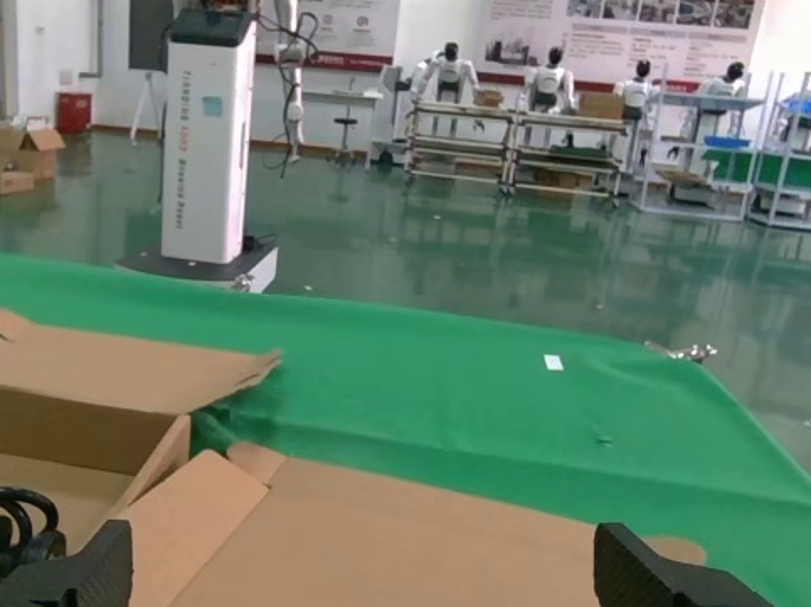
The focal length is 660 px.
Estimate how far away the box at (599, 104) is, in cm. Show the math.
Physical size: about 35.3 cm
Endpoints: (581, 102), (622, 108)
Size in the image = sqrt((622 - 581)^2 + (108 - 102)^2) = 41 px
Distance = focal length * physical size / size in the image = 660 * 35.3 / 41 = 568.2 cm
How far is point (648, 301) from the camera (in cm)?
348.0
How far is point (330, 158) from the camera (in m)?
6.658
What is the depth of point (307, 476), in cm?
47.0
